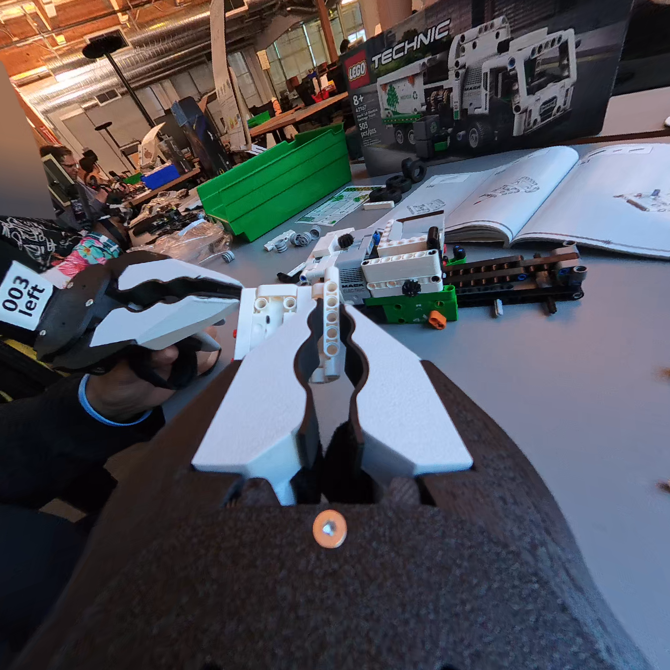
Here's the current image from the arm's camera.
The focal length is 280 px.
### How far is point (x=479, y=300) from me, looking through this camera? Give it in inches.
Close to 9 in.

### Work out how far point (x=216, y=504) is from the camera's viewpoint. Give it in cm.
Its depth is about 6 cm.

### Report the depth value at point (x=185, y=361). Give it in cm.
About 21 cm.

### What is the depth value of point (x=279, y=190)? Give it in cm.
That's 53 cm.

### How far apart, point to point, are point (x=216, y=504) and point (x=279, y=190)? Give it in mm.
Around 567 mm, point to point.

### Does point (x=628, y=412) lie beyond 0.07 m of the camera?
yes

